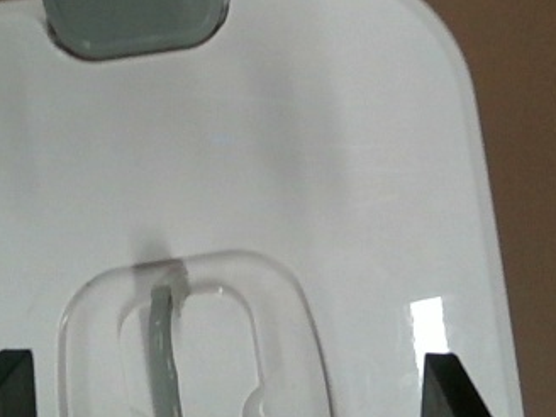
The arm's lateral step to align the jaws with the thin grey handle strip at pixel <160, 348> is 1.2 inches to the left.
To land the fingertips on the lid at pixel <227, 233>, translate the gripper 0.2 inches to the left, 0.9 inches up and 3.0 inches forward.
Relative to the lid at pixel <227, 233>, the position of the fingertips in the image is lower.
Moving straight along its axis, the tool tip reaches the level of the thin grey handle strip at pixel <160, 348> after 2.8 inches.
